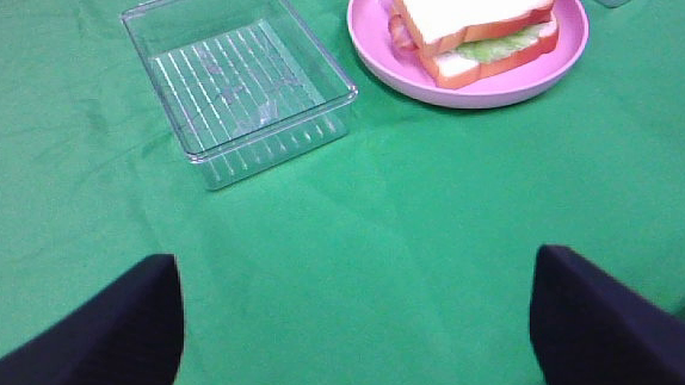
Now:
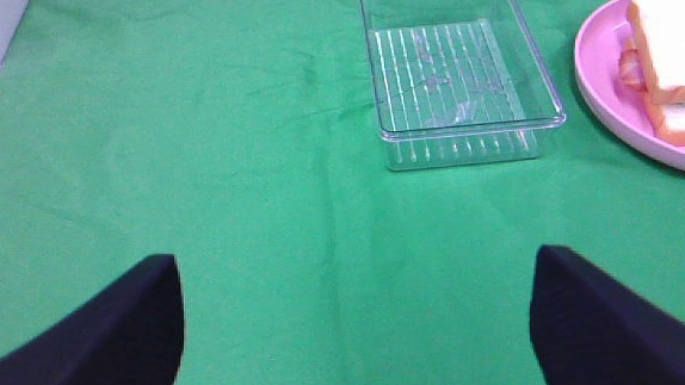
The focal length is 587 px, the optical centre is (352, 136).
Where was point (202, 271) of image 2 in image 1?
hidden
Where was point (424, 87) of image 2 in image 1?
[222, 100]
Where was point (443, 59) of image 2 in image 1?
[232, 67]
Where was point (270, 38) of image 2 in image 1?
[39, 94]
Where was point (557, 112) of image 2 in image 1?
[349, 89]
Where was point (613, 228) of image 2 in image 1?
[426, 176]
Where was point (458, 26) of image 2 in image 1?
[238, 32]
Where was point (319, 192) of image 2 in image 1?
[142, 238]
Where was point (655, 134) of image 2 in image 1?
[436, 84]
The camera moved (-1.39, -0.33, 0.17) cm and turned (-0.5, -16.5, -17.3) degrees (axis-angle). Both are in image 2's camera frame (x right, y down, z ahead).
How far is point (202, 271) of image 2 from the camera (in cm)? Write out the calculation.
Same point in image 1: hidden, so can't triangulate
Depth by eye ≈ 40.1 cm
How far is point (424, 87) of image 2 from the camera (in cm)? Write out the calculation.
Same point in image 1: (222, 100)
Lens distortion: small
Corrected for the turn = (222, 100) rotated by (0.5, 16.5, 17.3) degrees = (408, 84)
Shift in x = 408 - 424 = -16 px
Pixels from centre = 408 - 352 = 56 px
Depth = (focal length * move right - pixels from centre * move ahead) / shift = (587 * (-1.39) - 56 * 0.17) / (-16) = (-815.93 - 9.52) / (-16) = -825.45 / (-16) = 51.6 cm
